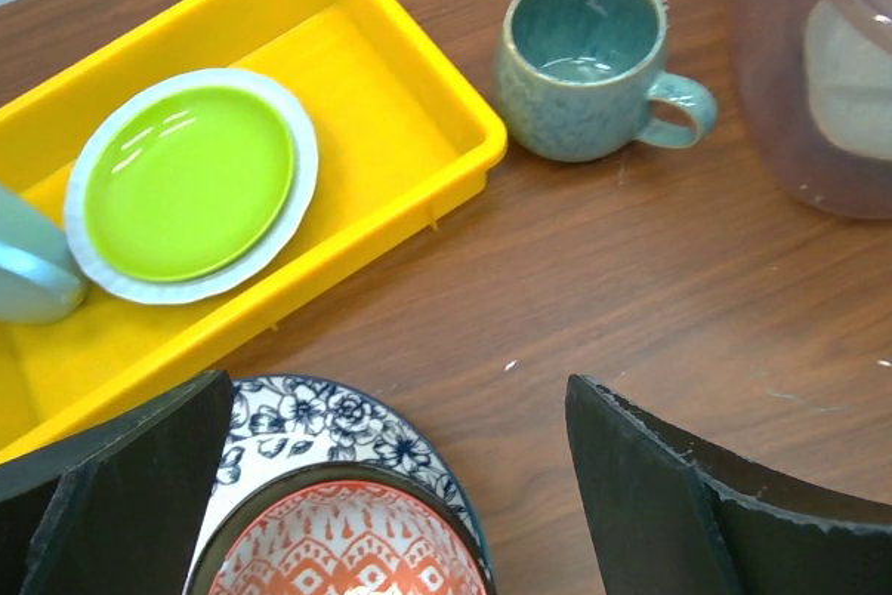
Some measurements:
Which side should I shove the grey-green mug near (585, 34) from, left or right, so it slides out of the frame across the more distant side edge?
right

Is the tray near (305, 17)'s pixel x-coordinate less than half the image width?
yes

